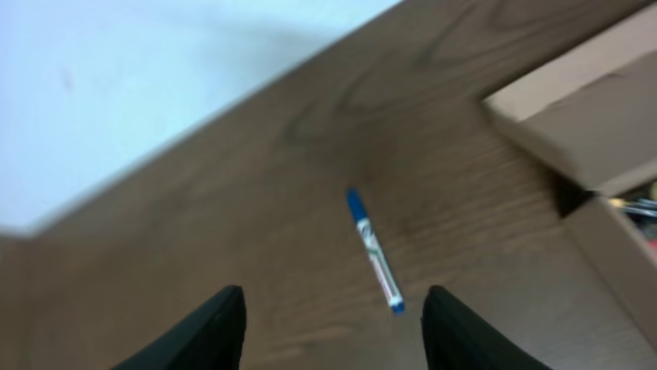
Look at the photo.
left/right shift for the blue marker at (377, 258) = right by 0.05 meters
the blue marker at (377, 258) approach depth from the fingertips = 0.21 meters
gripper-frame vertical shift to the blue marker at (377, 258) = down by 0.15 meters
